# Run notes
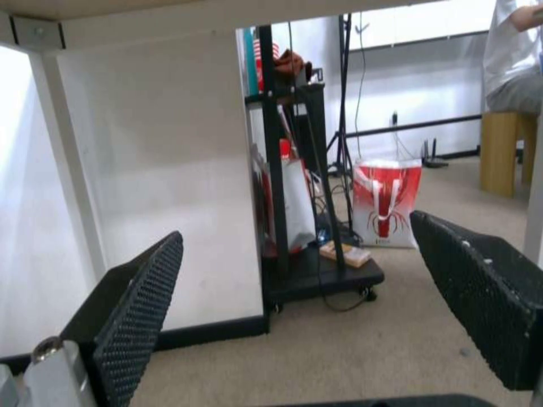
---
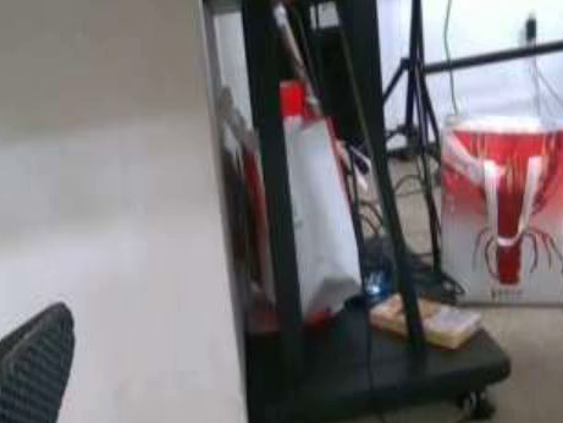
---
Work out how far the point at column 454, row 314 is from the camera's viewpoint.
41.7 inches

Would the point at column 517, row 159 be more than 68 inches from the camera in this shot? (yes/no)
No

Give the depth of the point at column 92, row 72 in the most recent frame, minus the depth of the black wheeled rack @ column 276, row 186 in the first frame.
-6.8 inches

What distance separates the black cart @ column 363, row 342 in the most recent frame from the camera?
41.9 inches

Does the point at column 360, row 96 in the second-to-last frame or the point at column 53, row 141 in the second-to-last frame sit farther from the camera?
The point at column 360, row 96 in the second-to-last frame

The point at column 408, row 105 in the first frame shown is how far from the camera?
113.5 inches

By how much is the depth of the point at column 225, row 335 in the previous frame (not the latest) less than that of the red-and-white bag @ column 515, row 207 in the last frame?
14.6 inches

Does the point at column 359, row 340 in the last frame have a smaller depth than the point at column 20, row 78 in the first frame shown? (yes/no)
No

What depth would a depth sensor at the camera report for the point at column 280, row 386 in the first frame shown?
27.3 inches

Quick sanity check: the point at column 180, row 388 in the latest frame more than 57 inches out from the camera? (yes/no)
No

